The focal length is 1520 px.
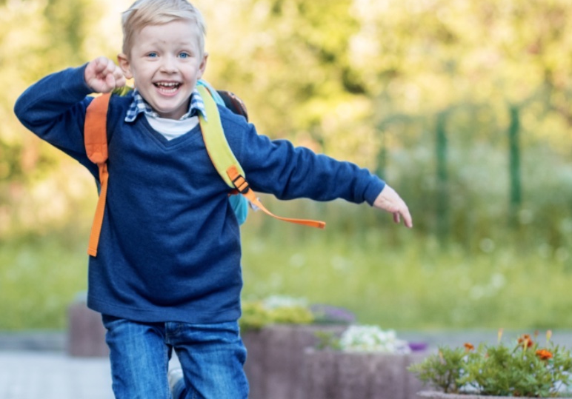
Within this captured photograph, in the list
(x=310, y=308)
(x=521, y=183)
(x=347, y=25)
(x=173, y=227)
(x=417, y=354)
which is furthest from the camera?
(x=347, y=25)

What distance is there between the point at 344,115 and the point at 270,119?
5.75ft

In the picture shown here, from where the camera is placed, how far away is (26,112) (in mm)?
5139

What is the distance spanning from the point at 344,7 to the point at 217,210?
101ft

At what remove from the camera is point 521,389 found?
17.6 ft

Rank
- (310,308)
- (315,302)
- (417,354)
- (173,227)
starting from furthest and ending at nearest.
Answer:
(315,302)
(310,308)
(417,354)
(173,227)

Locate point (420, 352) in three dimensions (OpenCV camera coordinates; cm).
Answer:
(71, 81, 804)

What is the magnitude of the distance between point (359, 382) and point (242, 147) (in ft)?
8.74

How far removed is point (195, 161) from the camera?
16.8 ft

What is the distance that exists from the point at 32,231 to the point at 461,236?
710 cm

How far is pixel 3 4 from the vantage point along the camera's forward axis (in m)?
30.1

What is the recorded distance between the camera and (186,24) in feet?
16.7

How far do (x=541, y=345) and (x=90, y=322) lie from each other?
8333mm

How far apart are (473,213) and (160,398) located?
678 inches

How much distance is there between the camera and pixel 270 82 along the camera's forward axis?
35.0 metres

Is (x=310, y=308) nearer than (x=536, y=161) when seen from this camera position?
Yes

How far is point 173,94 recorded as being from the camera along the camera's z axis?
5.13 metres

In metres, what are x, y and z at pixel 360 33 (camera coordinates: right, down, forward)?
(1.62, -3.60, 33.11)

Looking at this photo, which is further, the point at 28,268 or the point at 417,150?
the point at 417,150

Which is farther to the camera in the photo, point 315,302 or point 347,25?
point 347,25

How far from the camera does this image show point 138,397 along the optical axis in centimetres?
507

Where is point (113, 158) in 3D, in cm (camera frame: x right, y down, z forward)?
(-59, -14, 518)

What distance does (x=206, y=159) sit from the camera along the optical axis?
513 centimetres
